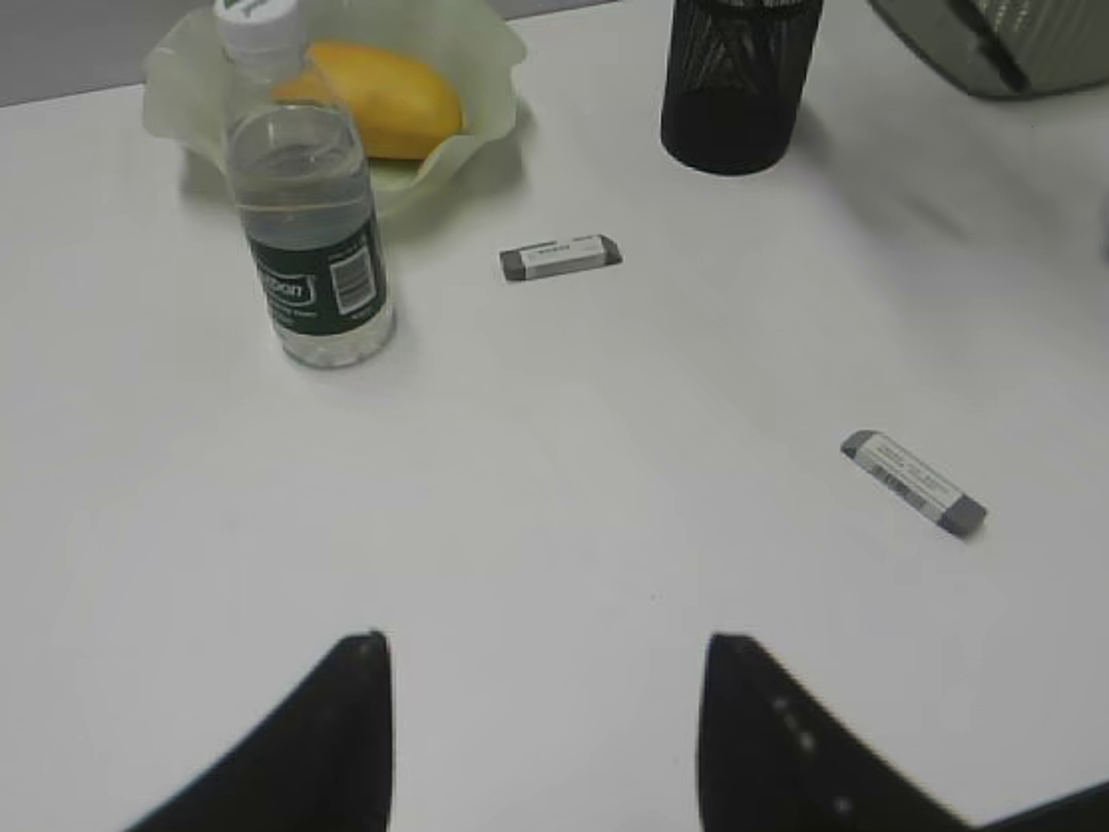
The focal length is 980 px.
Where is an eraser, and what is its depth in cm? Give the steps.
Location: (914, 484)
Endpoints: (851, 435), (979, 529)
Apparent size = sqrt((979 - 851)^2 + (529 - 435)^2) = 159 px
Actual size ≈ 6.6 cm
Depth = focal length * actual size / apparent size = 980 * 6.6 / 159 = 40.7 cm
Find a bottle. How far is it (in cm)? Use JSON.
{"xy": [307, 227], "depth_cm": 41.6}
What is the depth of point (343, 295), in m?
0.446
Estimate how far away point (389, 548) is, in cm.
41.9
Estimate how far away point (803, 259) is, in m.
0.527
